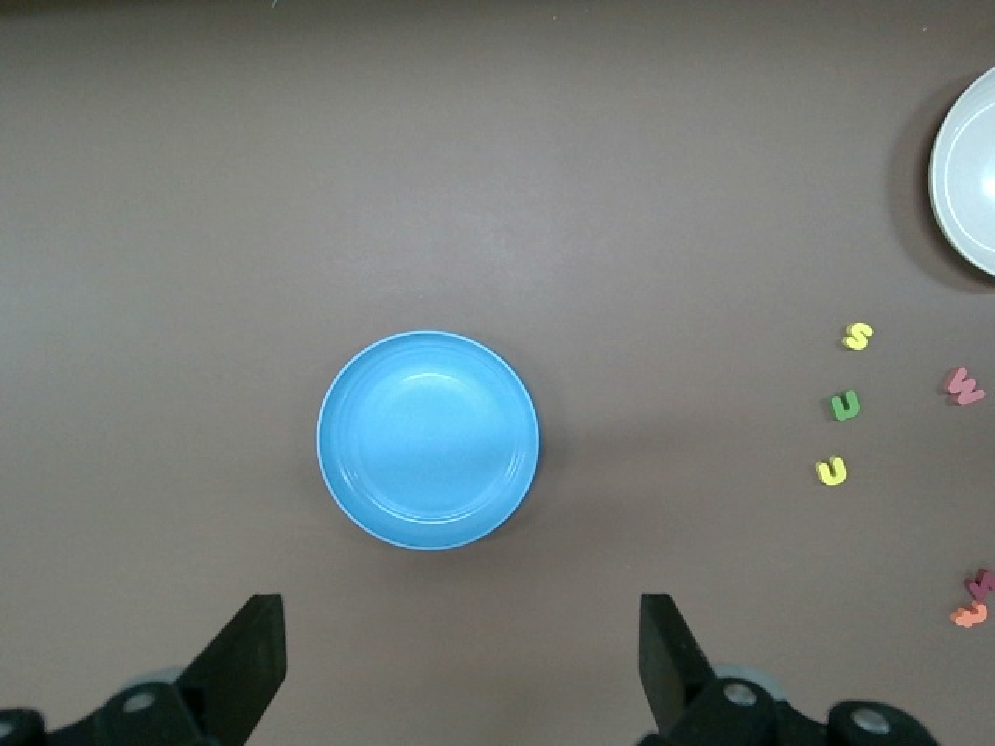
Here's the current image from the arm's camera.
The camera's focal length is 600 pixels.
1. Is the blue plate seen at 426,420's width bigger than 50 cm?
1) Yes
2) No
2)
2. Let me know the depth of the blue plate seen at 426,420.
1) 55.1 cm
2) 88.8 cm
1)
